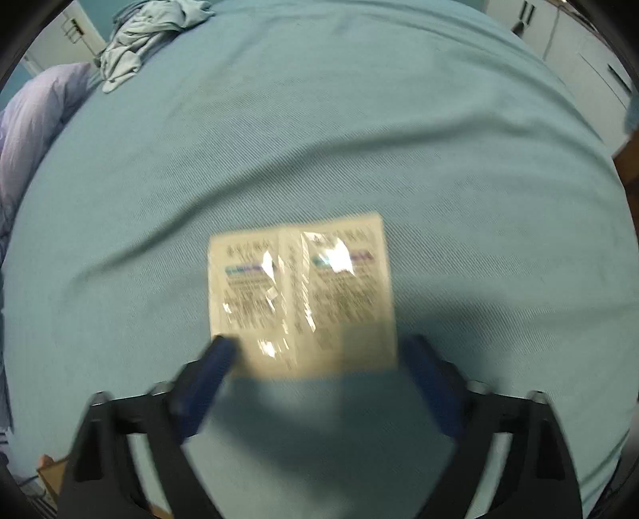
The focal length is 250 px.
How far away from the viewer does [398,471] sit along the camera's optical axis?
9.3 centimetres

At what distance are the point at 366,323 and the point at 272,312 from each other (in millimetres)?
44

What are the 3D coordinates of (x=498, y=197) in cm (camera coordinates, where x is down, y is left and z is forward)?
(-4.6, -11.1, 11.8)

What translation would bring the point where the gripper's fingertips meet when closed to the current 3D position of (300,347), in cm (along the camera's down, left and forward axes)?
(-0.1, 1.0, -1.8)

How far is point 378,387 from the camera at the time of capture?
10.5 centimetres

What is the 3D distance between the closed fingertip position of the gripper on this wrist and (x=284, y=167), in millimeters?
99

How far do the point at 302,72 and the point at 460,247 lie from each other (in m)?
0.183

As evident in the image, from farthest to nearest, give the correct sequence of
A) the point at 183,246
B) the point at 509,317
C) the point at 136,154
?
the point at 136,154
the point at 183,246
the point at 509,317

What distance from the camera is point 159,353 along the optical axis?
0.117 metres

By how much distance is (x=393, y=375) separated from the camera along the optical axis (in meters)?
0.106

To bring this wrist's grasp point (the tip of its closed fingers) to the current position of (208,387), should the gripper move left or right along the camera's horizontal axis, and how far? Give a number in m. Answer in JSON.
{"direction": "left", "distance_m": 0.043}

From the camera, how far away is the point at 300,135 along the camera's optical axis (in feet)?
0.450

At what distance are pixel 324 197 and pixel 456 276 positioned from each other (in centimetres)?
8.0

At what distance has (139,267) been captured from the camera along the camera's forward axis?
13.0 cm

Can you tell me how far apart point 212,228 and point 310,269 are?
63 millimetres

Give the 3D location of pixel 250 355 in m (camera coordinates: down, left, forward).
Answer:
(0.040, 0.033, 0.109)

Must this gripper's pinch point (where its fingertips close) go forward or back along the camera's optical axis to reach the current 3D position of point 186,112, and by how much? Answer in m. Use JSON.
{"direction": "forward", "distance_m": 0.032}

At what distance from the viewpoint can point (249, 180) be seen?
0.133 metres

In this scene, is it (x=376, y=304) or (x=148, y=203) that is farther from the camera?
(x=148, y=203)

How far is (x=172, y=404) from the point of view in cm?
6.1

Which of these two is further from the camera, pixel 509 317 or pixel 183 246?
pixel 183 246

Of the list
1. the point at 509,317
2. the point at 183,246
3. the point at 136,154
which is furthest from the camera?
the point at 136,154

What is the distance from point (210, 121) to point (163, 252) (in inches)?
4.21

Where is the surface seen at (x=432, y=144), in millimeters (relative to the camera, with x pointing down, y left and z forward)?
(-80, -71, 129)

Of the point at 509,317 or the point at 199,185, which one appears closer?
the point at 509,317

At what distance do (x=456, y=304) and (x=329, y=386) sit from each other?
74 millimetres

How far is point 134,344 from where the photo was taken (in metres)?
0.119
